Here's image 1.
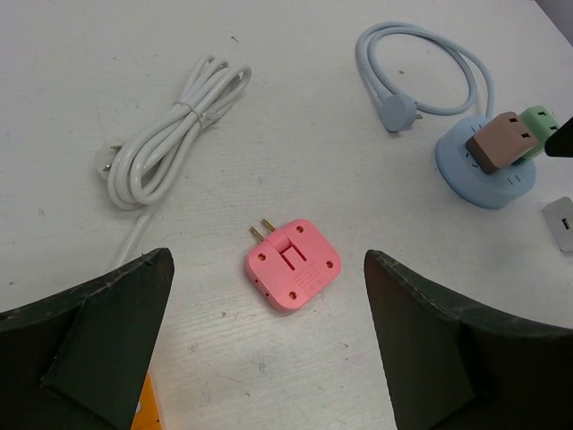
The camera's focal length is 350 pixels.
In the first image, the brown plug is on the right.
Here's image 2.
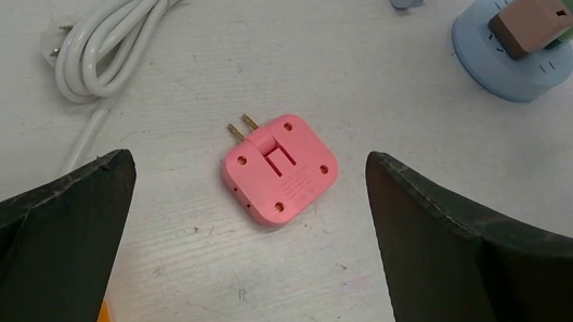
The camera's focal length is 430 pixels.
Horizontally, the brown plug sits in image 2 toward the right.
